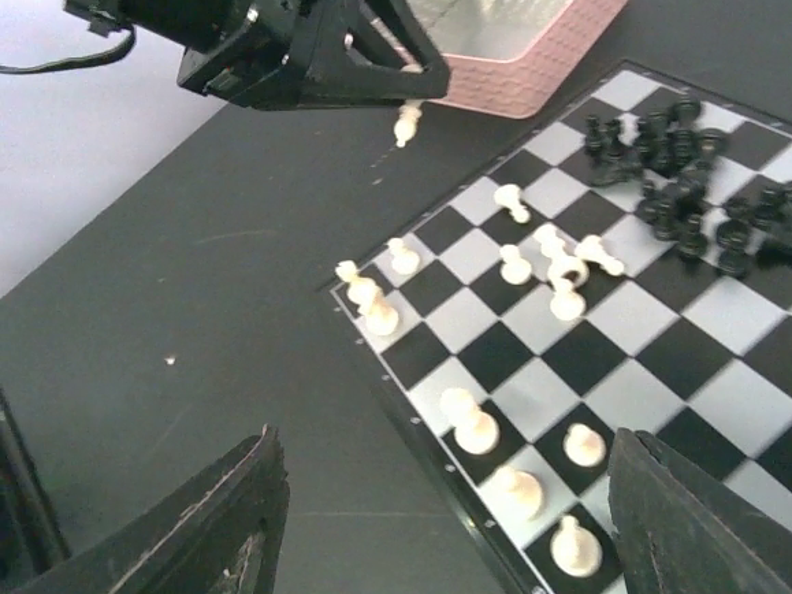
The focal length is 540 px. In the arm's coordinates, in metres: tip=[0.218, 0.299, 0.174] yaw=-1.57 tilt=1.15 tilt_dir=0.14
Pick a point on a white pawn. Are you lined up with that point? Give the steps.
White pawn: at (576, 550)
Spot straight below the gripper: (562, 591)
Gap right in the picture: about 0.010 m
Gap up in the picture: about 0.010 m
Picture right, in the arm's axes = (cos(yaw), sin(yaw)) = (cos(-1.57), sin(-1.57)) = (0.001, -1.000)
Picture up, in the arm's axes = (-sin(yaw), cos(yaw)) = (1.000, 0.001)
Move = gap right * picture right + gap up * picture up = 0.010 * (0.001, -1.000) + 0.010 * (1.000, 0.001) = (0.010, -0.010) m
Goal = tip + move = (0.218, 0.299) + (0.010, -0.010) = (0.228, 0.289) m
Length of the move = sqrt(0.010^2 + (-0.010)^2) = 0.014 m
Lined up (within 0.02 m)? 0.014 < 0.02, so yes
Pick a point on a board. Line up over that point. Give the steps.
Board: at (748, 372)
Spot straight below the gripper: (562, 591)
Gap right in the picture: about 0.092 m
Gap up in the picture: about 0.079 m
Picture right, in the arm's axes = (cos(yaw), sin(yaw)) = (cos(-1.57), sin(-1.57)) = (0.001, -1.000)
Picture up, in the arm's axes = (-sin(yaw), cos(yaw)) = (1.000, 0.001)
Move = gap right * picture right + gap up * picture up = 0.092 * (0.001, -1.000) + 0.079 * (1.000, 0.001) = (0.079, -0.092) m
Goal = tip + move = (0.218, 0.299) + (0.079, -0.092) = (0.297, 0.207) m
Length of the move = sqrt(0.079^2 + (-0.092)^2) = 0.121 m
Lined up to begin with (within 0.02 m)? 0.121 >= 0.02, so no
